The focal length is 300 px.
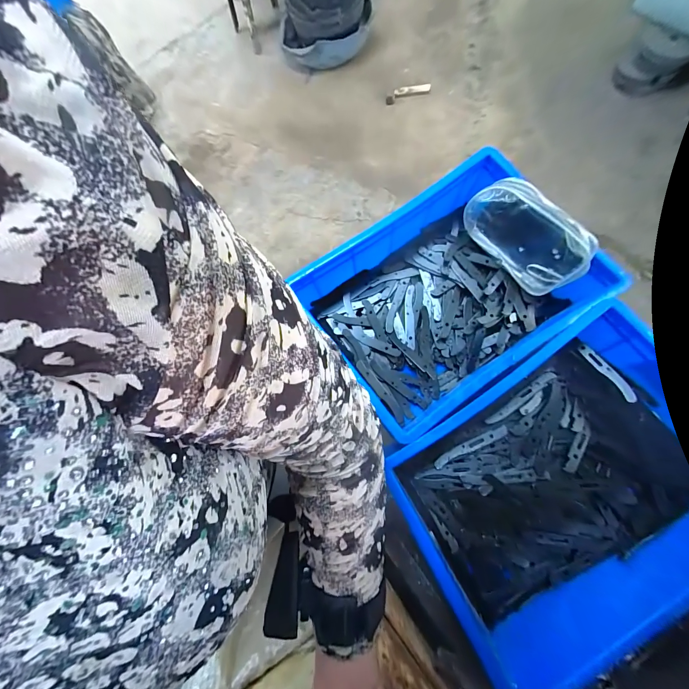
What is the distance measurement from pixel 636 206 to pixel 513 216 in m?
1.270

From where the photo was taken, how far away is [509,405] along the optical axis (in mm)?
476

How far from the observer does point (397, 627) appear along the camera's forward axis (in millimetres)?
396

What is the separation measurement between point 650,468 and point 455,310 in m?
0.357

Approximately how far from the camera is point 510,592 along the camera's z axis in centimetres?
44.5

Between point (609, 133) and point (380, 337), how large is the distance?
168.6 centimetres

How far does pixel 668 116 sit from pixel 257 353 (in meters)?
1.991

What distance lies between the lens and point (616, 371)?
1.516ft

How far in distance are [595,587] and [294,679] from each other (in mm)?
397

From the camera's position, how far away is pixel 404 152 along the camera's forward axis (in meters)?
1.539

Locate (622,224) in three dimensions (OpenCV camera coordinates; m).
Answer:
(1.157, -0.500, 1.257)

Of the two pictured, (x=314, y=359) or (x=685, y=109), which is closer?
(x=314, y=359)

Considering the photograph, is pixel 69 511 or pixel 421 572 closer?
pixel 69 511

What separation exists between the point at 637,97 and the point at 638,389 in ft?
5.458

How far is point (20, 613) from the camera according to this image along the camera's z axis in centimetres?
10.0

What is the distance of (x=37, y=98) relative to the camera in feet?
0.218

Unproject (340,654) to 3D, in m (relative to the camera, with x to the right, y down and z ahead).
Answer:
(-0.003, 0.236, 0.232)

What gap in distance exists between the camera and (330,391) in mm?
181

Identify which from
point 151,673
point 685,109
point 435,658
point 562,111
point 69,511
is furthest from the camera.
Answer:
point 562,111

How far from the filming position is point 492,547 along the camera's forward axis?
0.451m

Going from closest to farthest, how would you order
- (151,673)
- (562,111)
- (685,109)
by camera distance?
(151,673), (685,109), (562,111)

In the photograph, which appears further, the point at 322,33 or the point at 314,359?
the point at 322,33

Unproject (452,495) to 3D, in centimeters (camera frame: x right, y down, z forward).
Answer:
(16.8, 23.4, 47.2)
